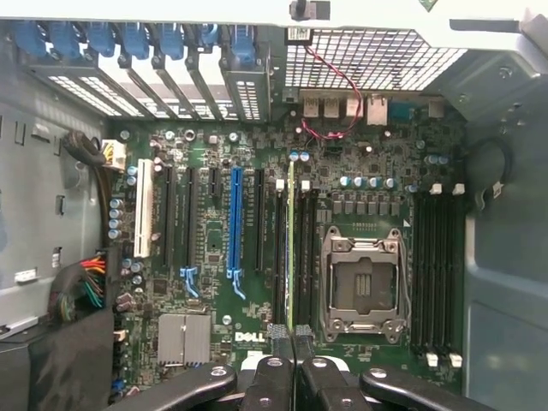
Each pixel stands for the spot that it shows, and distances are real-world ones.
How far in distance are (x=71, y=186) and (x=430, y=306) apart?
0.316 metres

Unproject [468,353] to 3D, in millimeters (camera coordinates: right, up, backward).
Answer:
(171, -126, -291)

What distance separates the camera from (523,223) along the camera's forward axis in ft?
0.777

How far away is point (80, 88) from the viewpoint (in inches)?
9.19

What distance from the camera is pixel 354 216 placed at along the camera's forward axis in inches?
11.96

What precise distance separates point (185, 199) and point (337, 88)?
16.0 centimetres

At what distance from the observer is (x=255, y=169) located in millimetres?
301

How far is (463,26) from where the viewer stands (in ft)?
0.573

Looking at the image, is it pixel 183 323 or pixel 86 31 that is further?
pixel 183 323

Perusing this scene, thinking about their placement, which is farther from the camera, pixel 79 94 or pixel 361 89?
pixel 361 89

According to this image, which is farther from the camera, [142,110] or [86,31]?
[142,110]

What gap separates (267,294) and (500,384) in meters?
0.192

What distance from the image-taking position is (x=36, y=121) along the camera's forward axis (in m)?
0.220

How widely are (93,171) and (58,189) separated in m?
0.049

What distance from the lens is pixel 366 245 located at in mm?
300

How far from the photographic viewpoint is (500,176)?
25.9 centimetres

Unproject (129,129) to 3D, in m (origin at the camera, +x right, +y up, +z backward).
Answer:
(-0.132, 0.073, -0.308)

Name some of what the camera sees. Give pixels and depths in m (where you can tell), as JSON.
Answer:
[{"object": "processor socket", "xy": [365, 287], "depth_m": 0.300}, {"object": "ram", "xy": [292, 240]}]
